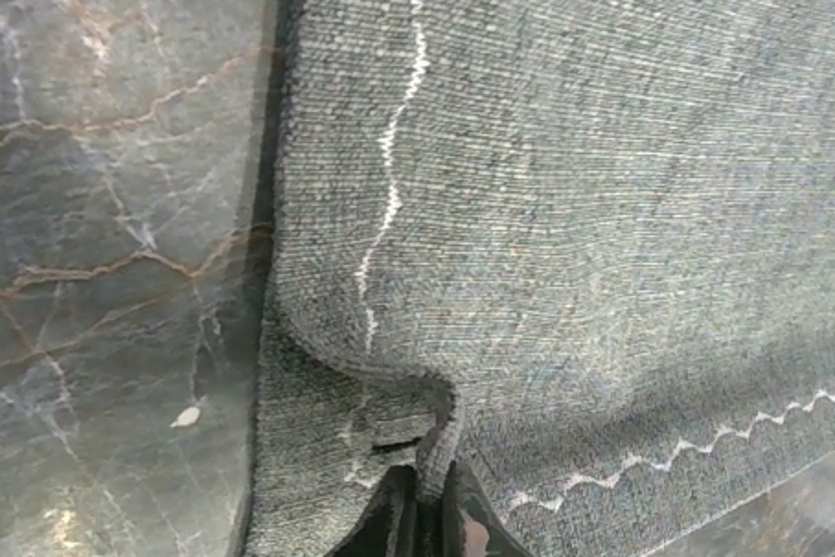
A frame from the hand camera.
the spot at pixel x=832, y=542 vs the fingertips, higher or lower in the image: lower
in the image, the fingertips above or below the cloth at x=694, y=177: below
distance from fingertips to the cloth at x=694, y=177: 9.7 cm
